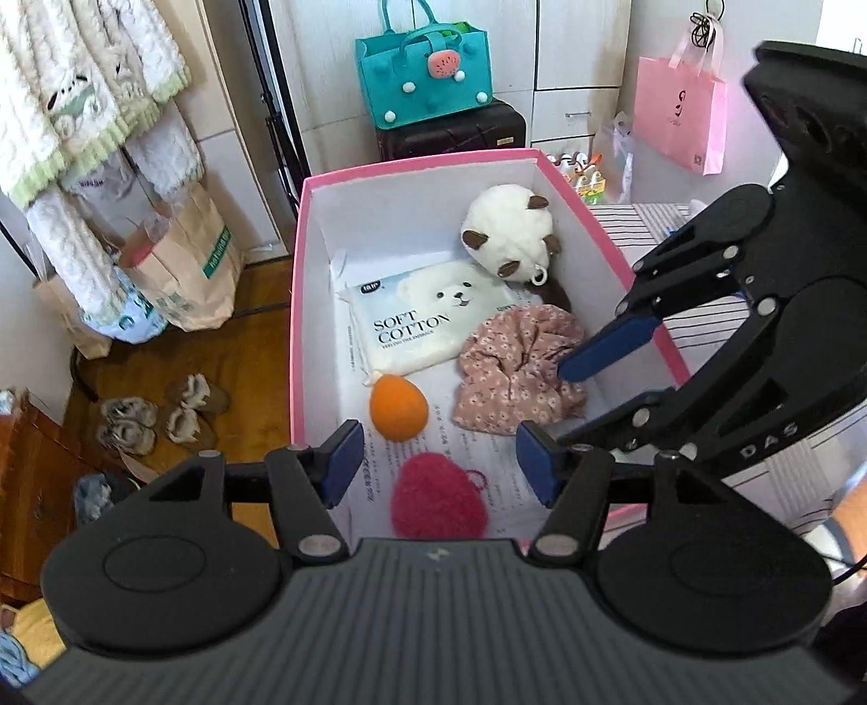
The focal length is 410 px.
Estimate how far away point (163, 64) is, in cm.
60.4
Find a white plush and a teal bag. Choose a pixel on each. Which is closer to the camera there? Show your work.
White plush: at (516, 231), depth ≈ 30.8 cm
Teal bag: at (428, 72), depth ≈ 74.7 cm
Comparison: 30.8 < 74.7
Answer: white plush
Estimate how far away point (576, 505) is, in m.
0.075
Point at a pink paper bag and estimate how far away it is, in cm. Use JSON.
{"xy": [681, 101], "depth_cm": 77.5}
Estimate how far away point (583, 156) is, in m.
1.221
